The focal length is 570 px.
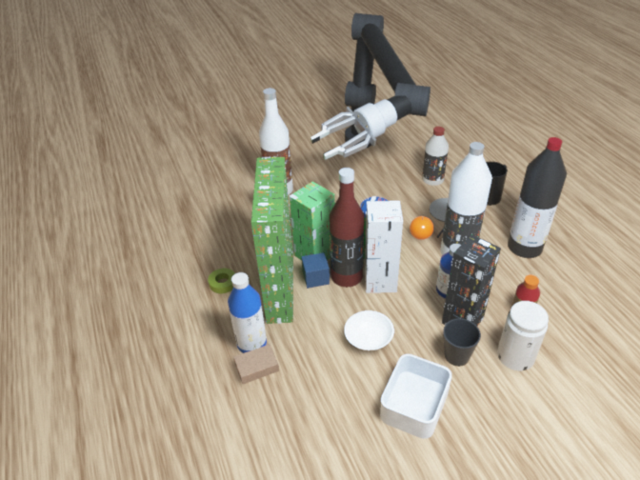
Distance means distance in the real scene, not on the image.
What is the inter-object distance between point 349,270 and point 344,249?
6.6cm

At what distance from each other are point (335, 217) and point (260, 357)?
1.071 feet

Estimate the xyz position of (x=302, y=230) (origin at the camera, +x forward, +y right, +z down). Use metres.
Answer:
(1.321, -0.040, -0.023)

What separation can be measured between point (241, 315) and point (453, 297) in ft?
1.415

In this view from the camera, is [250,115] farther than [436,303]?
Yes

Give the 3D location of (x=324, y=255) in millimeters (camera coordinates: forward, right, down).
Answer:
(1332, 10, 37)

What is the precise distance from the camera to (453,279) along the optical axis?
1.135 meters

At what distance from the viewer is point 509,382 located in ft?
3.680

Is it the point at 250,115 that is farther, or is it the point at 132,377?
the point at 250,115

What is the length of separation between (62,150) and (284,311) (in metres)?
0.999

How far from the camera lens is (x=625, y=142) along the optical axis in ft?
5.714

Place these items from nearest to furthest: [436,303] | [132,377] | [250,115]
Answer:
1. [132,377]
2. [436,303]
3. [250,115]

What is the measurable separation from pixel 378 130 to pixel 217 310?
554 millimetres

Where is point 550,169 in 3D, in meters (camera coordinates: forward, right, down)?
(1.214, 0.502, -0.154)

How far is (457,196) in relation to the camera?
4.096ft

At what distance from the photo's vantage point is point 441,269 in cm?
125.1

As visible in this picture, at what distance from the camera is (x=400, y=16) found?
2.525 meters

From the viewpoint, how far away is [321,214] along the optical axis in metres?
1.287

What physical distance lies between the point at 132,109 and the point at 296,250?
0.939 meters

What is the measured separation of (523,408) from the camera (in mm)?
1078

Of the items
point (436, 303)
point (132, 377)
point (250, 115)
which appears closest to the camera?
point (132, 377)

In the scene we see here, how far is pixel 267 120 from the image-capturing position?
1.451 metres
